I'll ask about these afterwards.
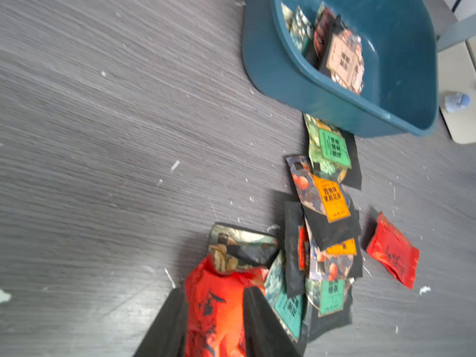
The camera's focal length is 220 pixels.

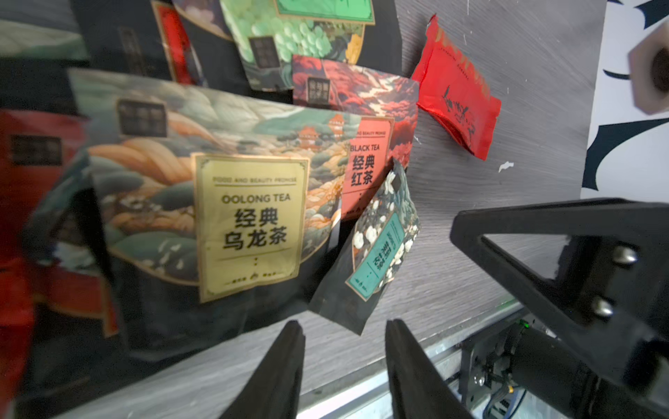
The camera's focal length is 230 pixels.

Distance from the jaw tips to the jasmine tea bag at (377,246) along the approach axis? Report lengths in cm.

About 4cm

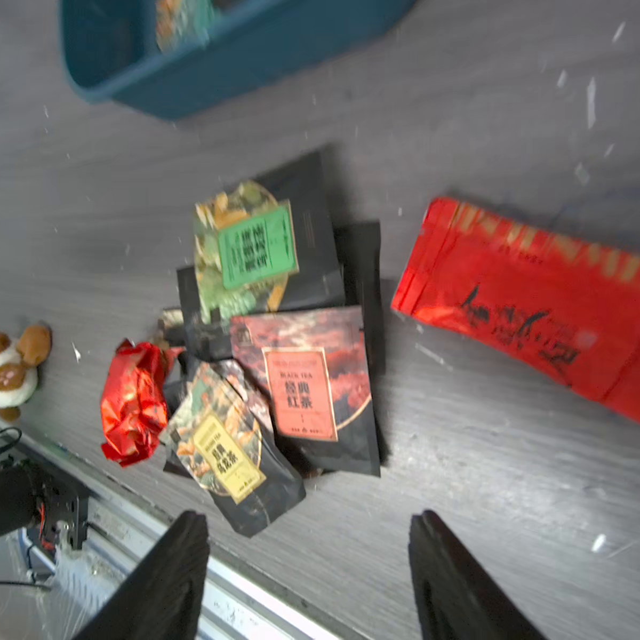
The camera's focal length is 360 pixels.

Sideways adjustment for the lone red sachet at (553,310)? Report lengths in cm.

Right: 9cm

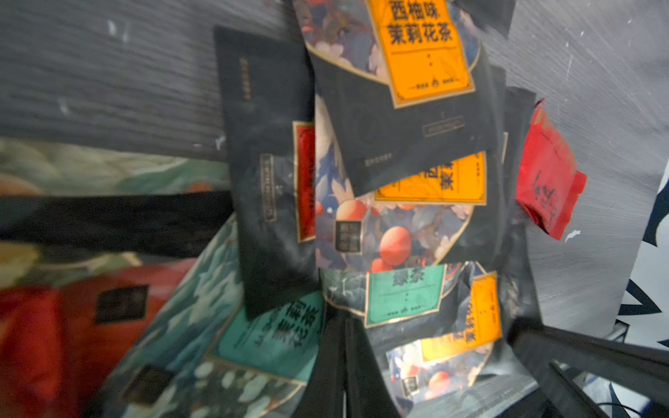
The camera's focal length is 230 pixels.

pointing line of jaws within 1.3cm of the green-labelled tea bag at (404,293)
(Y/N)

N

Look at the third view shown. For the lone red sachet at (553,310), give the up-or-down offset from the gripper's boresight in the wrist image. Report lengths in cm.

Up: 3cm

